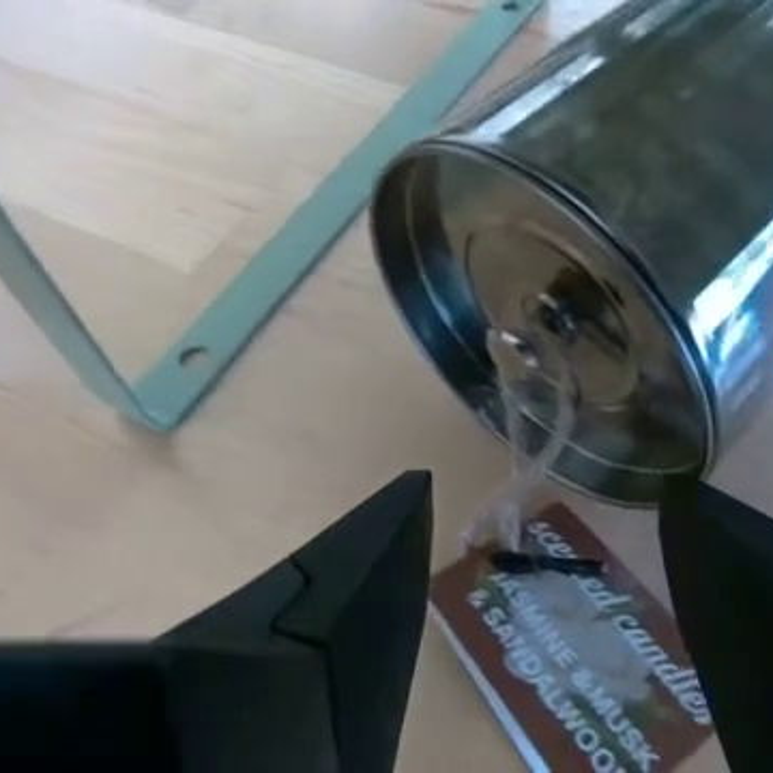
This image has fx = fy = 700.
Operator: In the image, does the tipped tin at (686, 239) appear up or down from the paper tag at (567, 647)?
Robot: up
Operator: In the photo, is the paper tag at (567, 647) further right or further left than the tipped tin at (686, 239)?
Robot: left
